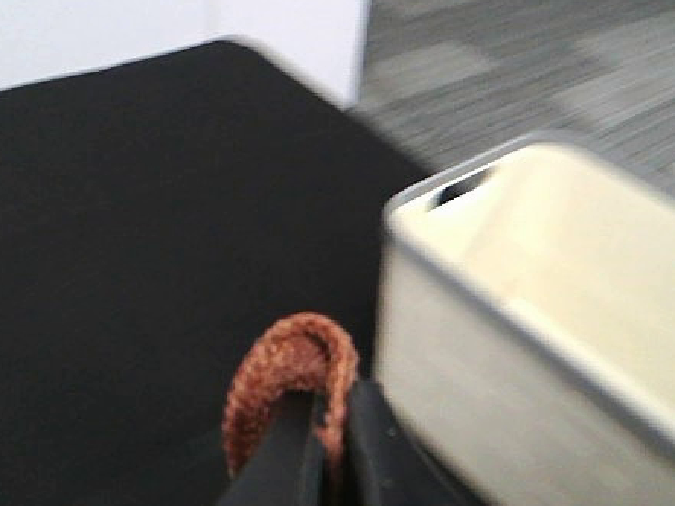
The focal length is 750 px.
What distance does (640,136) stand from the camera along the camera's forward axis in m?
2.558

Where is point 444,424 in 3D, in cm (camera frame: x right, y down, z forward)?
(9.3, 15.0, 66.3)

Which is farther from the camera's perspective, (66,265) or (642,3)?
(642,3)

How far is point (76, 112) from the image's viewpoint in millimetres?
1011

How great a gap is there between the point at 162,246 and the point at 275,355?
73.4 cm

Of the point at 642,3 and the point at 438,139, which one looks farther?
the point at 642,3

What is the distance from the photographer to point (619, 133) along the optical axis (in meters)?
2.553

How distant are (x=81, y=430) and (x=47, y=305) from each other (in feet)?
0.512

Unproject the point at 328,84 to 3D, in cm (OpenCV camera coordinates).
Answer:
(-1.9, -35.2, 156.3)

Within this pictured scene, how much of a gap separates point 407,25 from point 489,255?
2.449m

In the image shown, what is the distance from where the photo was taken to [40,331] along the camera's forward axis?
71.7cm

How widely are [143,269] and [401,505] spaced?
74.4 cm

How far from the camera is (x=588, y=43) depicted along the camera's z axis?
10.080 feet

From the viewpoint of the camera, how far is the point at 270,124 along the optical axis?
1042mm

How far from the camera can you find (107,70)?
1.101m

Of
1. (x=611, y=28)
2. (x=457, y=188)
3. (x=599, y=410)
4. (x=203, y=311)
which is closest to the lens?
(x=599, y=410)

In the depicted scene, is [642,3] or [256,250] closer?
[256,250]

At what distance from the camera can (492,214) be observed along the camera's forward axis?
2.433 ft

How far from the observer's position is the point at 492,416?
23.88 inches

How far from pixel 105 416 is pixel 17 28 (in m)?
0.620

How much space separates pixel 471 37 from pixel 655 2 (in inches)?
42.25

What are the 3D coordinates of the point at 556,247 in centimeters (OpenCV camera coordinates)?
(22.7, -0.6, 78.2)

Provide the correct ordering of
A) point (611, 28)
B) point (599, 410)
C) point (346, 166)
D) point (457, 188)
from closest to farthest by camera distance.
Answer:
point (599, 410) → point (457, 188) → point (346, 166) → point (611, 28)
